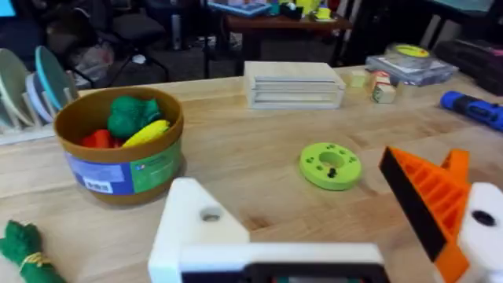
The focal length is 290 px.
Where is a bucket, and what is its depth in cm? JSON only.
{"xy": [126, 174], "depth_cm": 30.9}
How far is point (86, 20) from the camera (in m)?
2.457
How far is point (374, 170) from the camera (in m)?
0.439
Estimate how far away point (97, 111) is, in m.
0.375
